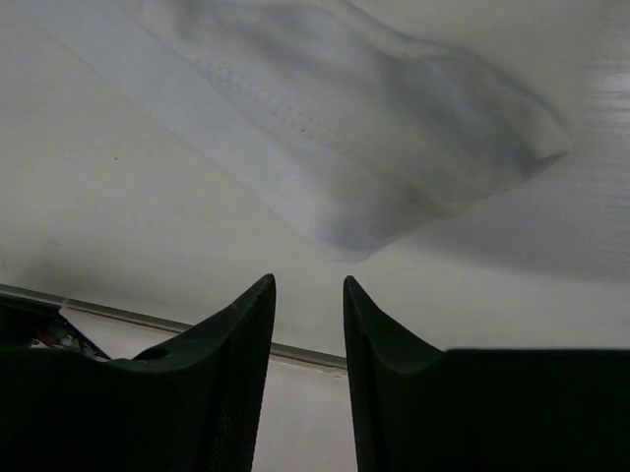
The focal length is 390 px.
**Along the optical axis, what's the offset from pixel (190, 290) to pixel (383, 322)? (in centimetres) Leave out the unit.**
-18.2

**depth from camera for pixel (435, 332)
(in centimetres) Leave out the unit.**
22.8

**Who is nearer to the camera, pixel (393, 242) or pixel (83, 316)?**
pixel (393, 242)

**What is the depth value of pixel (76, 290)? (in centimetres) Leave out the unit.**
34.4

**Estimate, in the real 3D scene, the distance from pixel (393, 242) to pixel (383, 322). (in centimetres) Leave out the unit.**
9.2

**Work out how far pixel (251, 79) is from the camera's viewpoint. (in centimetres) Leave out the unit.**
14.6

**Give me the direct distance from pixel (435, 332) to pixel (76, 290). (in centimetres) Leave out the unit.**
31.1

